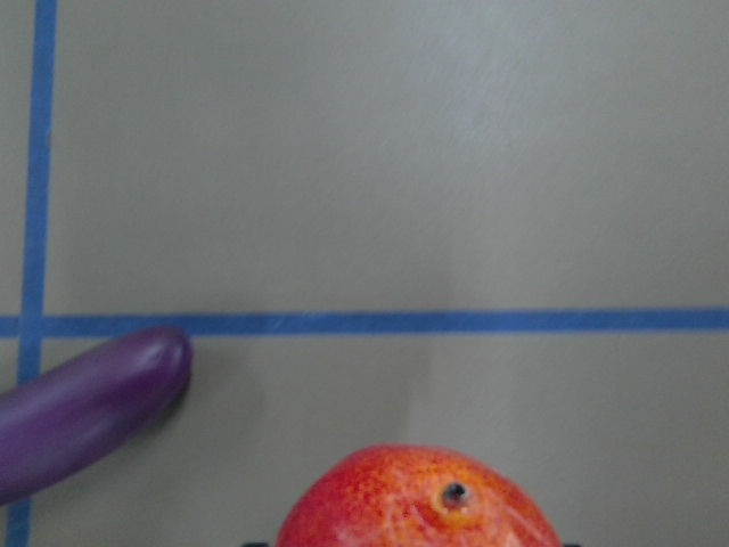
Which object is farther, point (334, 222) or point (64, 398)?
point (334, 222)

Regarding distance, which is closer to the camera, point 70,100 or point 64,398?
point 64,398

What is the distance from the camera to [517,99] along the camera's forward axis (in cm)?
23.7

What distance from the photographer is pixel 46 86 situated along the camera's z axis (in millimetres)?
235

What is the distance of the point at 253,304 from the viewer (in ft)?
0.746

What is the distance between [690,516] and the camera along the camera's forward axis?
223 millimetres

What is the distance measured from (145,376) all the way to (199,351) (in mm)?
33

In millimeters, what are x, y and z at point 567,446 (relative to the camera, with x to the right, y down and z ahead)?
(87, 75, 225)

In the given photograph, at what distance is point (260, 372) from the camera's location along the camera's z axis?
22.5cm

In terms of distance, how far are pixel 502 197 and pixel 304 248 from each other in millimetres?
91

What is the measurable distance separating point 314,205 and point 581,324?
0.418 feet

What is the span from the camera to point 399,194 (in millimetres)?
233

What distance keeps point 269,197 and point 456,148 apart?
8.6cm

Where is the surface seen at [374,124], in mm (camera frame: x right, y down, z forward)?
(4, -66, 235)

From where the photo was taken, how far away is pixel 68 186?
0.758 ft

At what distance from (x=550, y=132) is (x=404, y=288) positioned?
0.316 feet

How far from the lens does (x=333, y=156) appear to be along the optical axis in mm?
234

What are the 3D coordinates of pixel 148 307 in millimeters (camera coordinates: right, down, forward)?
(-93, 15, 226)

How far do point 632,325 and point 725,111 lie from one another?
0.108m

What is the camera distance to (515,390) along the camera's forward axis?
22.6 cm

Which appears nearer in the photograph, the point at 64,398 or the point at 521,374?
the point at 64,398
